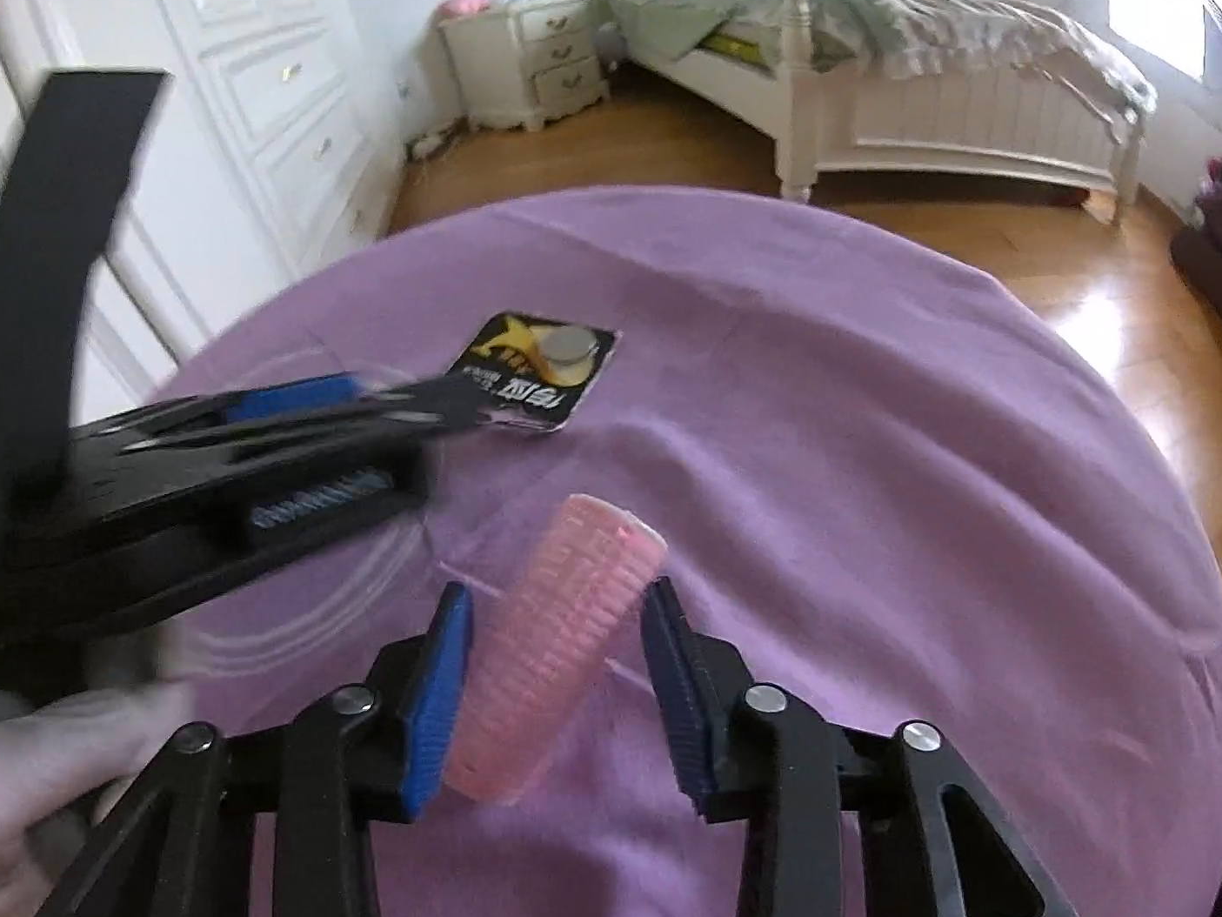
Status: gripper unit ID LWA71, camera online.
Compare the purple cloth seen at <939, 499> with the white nightstand seen at <539, 56>: which one is closer to the camera?
purple cloth

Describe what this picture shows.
Black gripper jaws with blue pads are around a pink ribbed cylinder on a round, cloth-covered table, with another black gripper at the left near a small black card, and a white bed and drawers in the background.

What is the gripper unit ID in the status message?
The gripper unit ID is LWA71.

Width across the pink ribbed hair roller seen at <557, 647>, please. Give it in inches.
1.2

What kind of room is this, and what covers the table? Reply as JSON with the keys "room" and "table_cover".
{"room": "bedroom", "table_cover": "purple cloth"}

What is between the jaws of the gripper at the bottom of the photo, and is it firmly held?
A pink ribbed cylinder is between the jaws, but they don't look closed on it.

